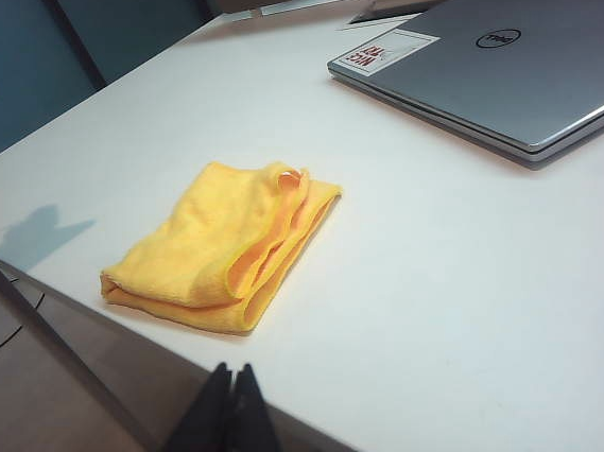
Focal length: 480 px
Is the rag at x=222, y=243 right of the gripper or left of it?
Confirmed: left.
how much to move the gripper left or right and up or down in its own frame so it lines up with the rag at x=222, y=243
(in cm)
Go 3.9 cm to the left and 13.3 cm down.
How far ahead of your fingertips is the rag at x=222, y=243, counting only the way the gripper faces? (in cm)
About 22.0 cm along the axis.
